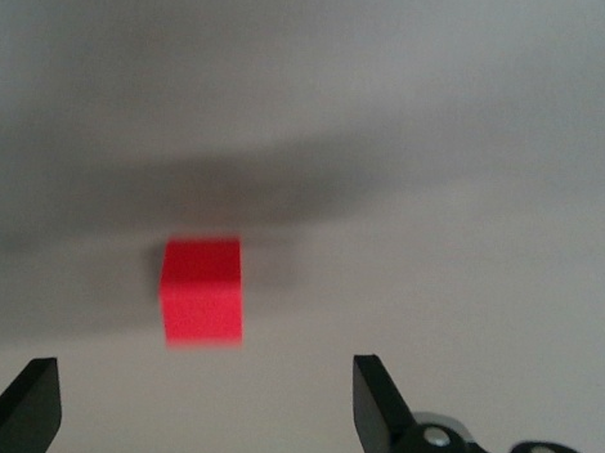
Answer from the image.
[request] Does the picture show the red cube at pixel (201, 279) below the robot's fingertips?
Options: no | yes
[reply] no
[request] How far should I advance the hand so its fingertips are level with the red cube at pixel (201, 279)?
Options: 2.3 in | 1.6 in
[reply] 2.3 in
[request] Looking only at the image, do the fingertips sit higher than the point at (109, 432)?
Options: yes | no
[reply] yes
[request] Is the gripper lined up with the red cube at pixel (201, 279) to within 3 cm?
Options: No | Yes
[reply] Yes
